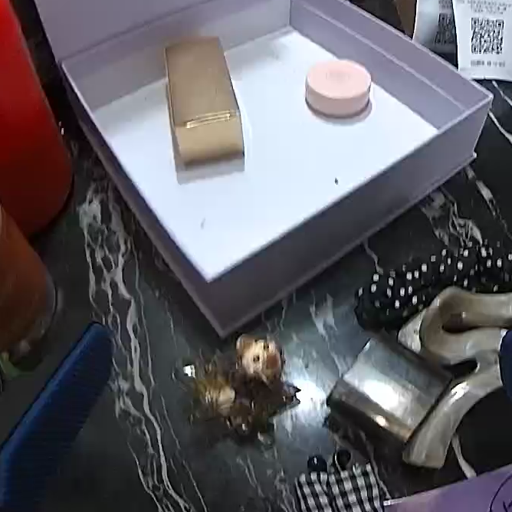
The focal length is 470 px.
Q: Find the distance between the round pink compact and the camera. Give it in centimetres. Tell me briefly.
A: About 34.5 centimeters.
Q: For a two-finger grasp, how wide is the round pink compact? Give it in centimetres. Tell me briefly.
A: Roughly 4.8 centimeters.
